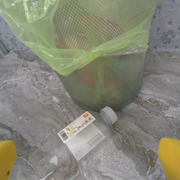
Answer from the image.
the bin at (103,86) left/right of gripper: Right
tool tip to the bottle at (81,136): 25 cm
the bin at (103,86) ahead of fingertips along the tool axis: 20 cm
